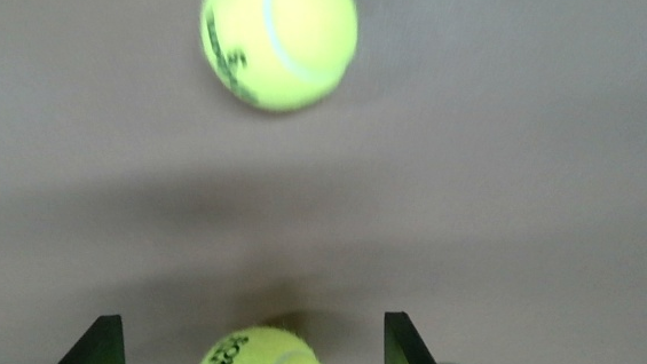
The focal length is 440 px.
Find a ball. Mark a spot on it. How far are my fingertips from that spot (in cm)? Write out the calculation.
Where the fingertips would meet: pixel (254, 322), depth ≈ 16.4 cm
Ball: pixel (278, 10), depth ≈ 16.5 cm
Forward = object depth − fingertip depth = 16.5 − 16.4 = 0.1 cm
Right of the fingertips ≈ 0.9 cm
Down from the fingertips ≈ -11.6 cm
Total distance = √(forward² + right² + down²) = √(0.1² + 0.9² + (-11.6)²) = 11.6 cm
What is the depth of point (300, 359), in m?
0.209
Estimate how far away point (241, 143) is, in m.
0.230
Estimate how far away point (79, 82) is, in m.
0.228
